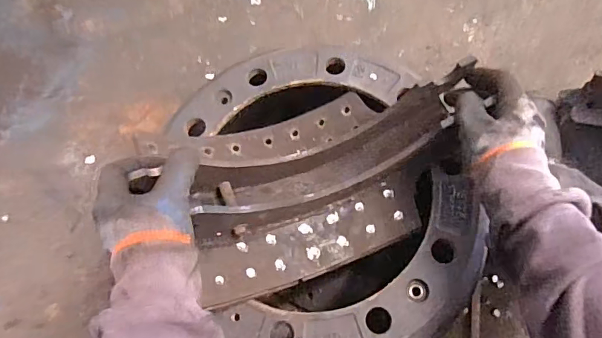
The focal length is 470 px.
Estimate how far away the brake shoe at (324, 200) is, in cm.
52.6
